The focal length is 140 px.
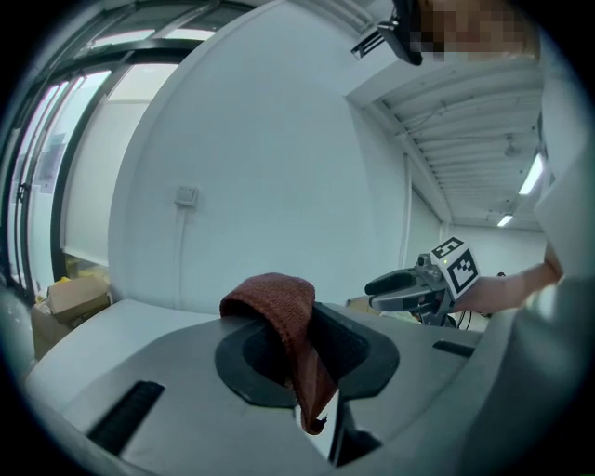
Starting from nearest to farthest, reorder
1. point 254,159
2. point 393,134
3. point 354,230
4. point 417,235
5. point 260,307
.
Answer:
point 260,307 < point 254,159 < point 354,230 < point 393,134 < point 417,235

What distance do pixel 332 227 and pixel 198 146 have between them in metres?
0.81

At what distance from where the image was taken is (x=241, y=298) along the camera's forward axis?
0.09 metres

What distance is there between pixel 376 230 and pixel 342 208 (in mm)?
427

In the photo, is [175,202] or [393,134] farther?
[393,134]

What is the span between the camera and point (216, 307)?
22.03 inches

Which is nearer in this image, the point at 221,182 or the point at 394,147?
the point at 221,182

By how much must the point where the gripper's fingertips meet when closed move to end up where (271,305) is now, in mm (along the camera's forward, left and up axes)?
(-30, 25, 12)

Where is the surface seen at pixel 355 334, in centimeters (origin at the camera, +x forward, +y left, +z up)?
(6.3, -3.0, -5.1)

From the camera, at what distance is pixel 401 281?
24.1 cm

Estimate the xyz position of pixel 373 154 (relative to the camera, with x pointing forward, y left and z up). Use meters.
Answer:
(1.012, -0.630, 0.703)

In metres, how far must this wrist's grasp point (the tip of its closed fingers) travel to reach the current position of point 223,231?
0.57

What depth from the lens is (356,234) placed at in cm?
95.4

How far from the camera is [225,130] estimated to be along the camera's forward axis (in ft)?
1.68

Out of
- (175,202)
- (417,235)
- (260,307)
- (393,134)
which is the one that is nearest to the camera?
(260,307)

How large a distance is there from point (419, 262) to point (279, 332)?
0.28 meters

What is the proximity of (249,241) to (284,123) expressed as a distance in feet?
2.16

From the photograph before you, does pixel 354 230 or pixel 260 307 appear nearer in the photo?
pixel 260 307

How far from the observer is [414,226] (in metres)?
1.89

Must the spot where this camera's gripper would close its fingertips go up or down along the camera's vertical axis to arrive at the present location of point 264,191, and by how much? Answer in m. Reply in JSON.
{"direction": "up", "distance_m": 0.266}

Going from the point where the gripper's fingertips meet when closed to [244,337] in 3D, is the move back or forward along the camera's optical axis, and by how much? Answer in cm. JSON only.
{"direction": "back", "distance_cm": 5.0}

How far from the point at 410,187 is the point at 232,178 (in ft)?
6.04

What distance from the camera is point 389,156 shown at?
3.773 ft

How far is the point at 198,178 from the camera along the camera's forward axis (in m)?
0.49

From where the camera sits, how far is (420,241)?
2.11 m

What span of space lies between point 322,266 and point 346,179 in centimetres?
58.7

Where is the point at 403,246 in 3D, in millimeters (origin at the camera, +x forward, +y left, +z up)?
(1351, -1154, -107)
